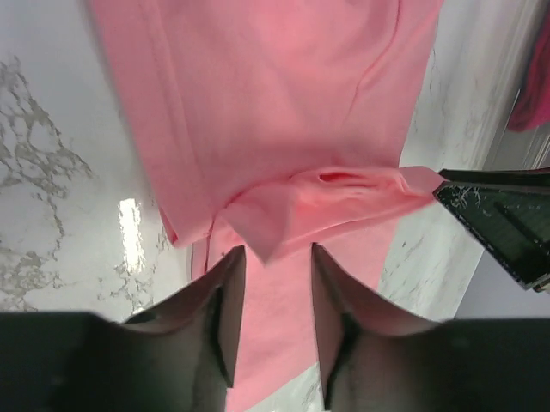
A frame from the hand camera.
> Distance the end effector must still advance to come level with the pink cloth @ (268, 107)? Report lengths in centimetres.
around 7.6 centimetres
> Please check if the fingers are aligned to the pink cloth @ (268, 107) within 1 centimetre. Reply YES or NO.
NO
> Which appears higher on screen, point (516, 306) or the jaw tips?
the jaw tips
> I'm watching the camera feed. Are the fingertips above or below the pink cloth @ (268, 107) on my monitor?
below
